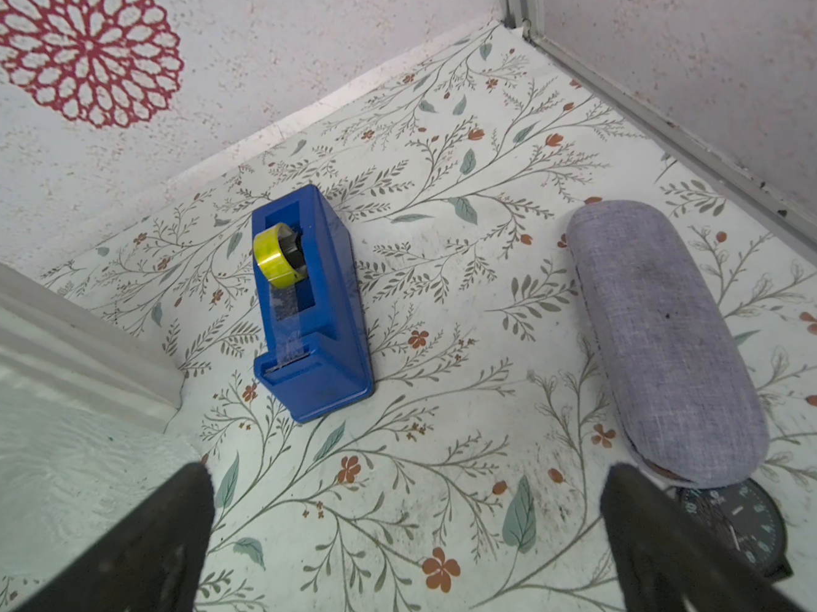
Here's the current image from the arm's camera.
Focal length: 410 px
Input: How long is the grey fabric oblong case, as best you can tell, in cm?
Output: 15.3 centimetres.
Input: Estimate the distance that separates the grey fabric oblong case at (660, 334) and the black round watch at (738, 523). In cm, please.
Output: 8.0 centimetres.
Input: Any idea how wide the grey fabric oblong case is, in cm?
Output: 6.3 centimetres.
